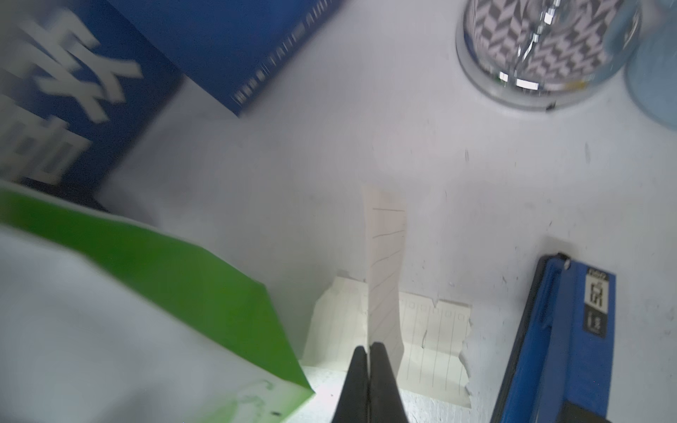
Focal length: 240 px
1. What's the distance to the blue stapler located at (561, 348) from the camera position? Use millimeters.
146 mm.
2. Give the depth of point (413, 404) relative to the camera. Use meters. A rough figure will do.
0.19 m.
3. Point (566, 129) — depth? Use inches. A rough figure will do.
8 in.
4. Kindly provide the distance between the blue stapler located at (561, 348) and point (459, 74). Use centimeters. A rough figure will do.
23 cm.
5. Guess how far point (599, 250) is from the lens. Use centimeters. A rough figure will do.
19 cm.
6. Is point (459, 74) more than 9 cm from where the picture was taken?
Yes.
